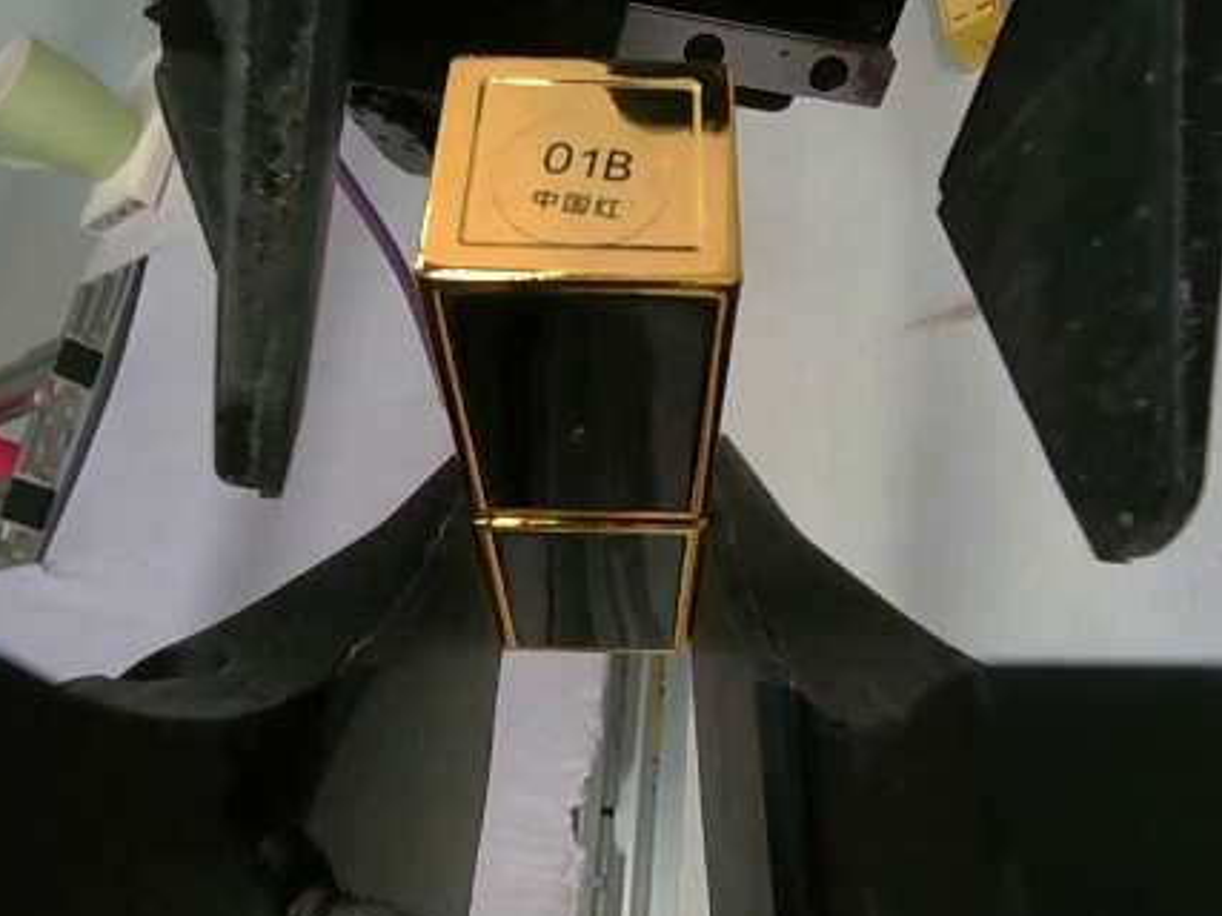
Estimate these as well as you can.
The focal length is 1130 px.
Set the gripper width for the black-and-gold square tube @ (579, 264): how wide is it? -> Somewhere near 2.2 cm.
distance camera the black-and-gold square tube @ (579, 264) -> Somewhere near 7.9 cm.
